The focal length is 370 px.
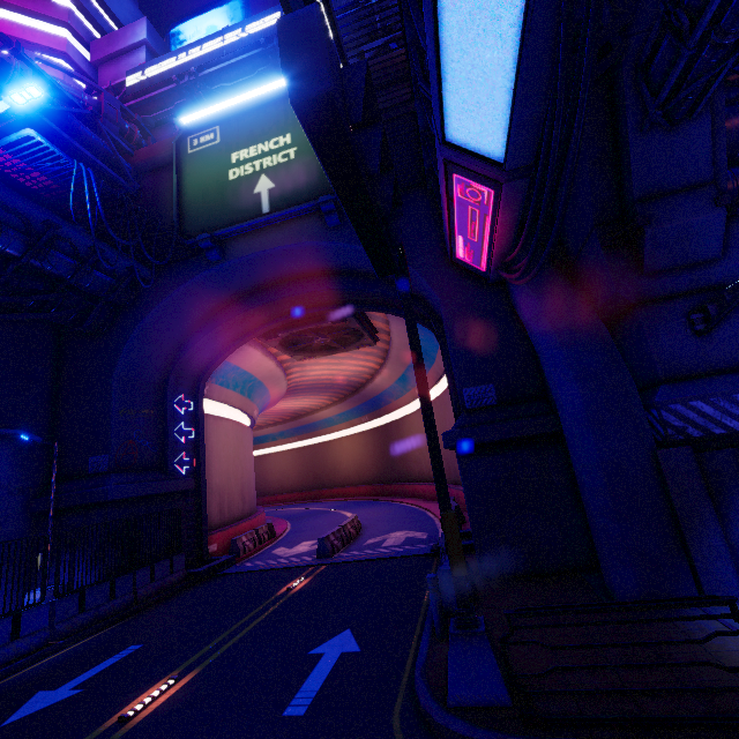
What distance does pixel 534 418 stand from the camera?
33.2 feet

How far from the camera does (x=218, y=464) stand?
21453 mm

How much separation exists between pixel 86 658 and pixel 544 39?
15256mm

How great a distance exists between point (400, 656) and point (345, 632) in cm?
185

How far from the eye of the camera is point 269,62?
19.4 meters

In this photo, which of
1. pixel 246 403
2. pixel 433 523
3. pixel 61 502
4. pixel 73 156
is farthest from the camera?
pixel 246 403

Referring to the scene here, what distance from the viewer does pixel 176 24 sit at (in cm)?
3341

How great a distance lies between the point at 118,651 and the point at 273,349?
55.6ft

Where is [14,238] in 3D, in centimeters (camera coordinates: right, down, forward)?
(-1091, -403, 1135)

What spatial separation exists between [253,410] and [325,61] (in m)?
28.0

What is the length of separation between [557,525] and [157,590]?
13.7m

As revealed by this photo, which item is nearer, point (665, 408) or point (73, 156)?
point (665, 408)

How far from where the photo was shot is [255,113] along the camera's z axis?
15148 mm

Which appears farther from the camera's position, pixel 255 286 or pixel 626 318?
pixel 255 286

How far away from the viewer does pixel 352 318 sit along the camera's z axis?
62.3 ft

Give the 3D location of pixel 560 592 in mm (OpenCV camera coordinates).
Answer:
(4255, 4974, 8227)

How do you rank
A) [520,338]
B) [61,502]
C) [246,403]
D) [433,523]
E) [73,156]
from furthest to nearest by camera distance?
[246,403], [433,523], [73,156], [61,502], [520,338]

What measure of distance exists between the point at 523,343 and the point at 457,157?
5.91 metres

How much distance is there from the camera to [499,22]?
4898 mm

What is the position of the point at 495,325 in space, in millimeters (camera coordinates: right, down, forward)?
(3975, -1398, 11617)

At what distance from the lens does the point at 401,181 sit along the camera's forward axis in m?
13.5

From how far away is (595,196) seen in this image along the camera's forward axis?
9.17 meters

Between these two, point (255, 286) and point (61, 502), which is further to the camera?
point (255, 286)
